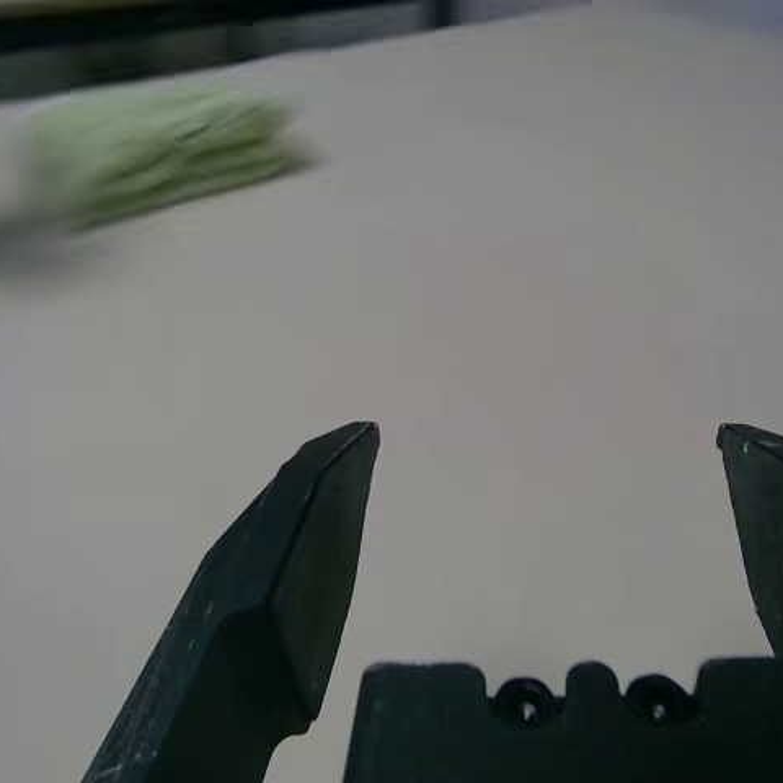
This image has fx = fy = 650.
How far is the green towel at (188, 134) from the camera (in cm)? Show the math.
Physical span ≈ 19.0 cm
Edges: (39, 172), (284, 111)
Apparent span = √((284 - 39)² + (172 - 111)²) = 252 px
Depth = focal length × physical span / apparent span = 650 × 19.0 / 252 = 49.0 cm
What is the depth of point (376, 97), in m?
0.68
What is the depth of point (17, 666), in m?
0.22
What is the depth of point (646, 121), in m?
0.67
